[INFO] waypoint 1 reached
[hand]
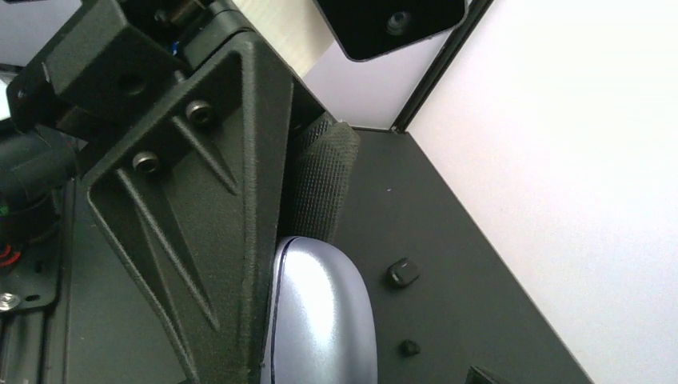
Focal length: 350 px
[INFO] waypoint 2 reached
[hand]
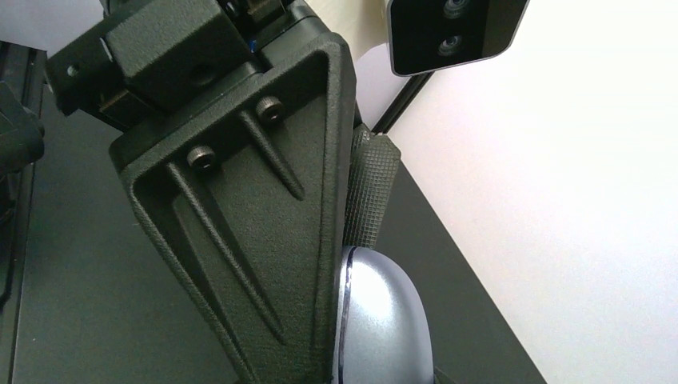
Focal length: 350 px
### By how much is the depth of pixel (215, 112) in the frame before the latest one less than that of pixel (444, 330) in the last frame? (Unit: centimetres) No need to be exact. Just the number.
47

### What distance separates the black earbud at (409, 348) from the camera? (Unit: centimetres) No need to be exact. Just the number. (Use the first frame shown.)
47

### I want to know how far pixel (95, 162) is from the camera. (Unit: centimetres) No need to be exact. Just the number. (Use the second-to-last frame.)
10

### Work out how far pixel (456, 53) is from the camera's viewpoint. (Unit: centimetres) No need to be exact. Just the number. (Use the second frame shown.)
13

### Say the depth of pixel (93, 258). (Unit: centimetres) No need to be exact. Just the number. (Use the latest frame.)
37

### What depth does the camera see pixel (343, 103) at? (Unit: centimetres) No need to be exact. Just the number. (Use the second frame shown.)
9

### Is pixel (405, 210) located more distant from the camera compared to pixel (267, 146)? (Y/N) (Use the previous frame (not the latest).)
Y

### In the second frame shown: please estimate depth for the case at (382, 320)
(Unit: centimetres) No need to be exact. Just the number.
9

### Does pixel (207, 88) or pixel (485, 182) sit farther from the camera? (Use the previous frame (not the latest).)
pixel (485, 182)

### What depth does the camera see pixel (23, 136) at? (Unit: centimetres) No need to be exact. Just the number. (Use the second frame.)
28

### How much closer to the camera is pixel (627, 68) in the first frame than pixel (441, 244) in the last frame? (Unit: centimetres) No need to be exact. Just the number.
18

